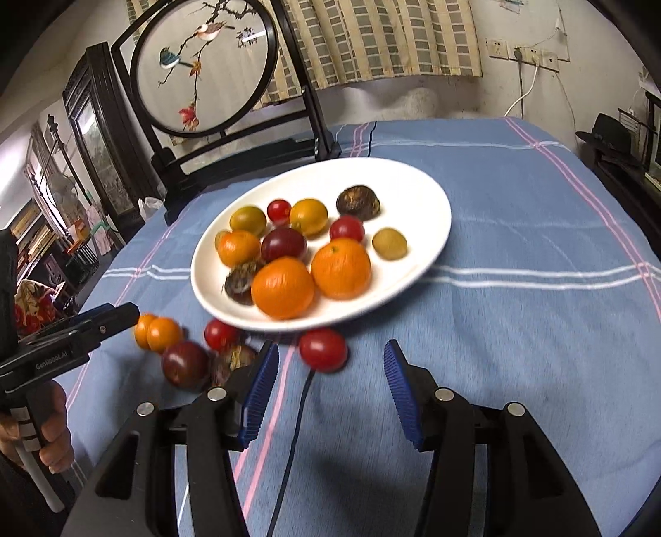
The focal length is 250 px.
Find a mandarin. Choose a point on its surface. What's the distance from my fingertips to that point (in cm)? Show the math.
Where the fingertips would meet: at (334, 351), depth: about 12.9 cm
Mandarin: at (341, 269), depth: about 16.9 cm
Ahead = object depth - fingertip depth = 16.9 - 12.9 = 4.0 cm
Right of the fingertips: about 0.5 cm
Down from the fingertips: about -4.4 cm
Total distance = sqrt(ahead^2 + right^2 + down^2) = sqrt(4.0^2 + 0.5^2 + (-4.4)^2) = 6.0 cm
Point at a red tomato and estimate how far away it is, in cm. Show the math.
Position in the image: (322, 347)
Edges: (300, 355), (346, 346)
Size in the image = sqrt((346 - 300)^2 + (355 - 346)^2) = 47 px
Real size: about 2.8 cm
Distance from the camera = focal length * real size / size in the image = 250 * 2.8 / 47 = 14.9 cm
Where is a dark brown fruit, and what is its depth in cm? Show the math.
Position in the image: (359, 202)
Edges: (338, 196), (380, 208)
Size in the image = sqrt((380 - 338)^2 + (208 - 196)^2) = 44 px
Real size: about 4.3 cm
Distance from the camera = focal length * real size / size in the image = 250 * 4.3 / 44 = 24.4 cm
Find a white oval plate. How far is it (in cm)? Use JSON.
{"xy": [414, 204], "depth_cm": 23.6}
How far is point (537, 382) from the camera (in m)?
0.109
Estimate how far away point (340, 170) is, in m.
0.305
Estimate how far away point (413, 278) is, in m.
0.150
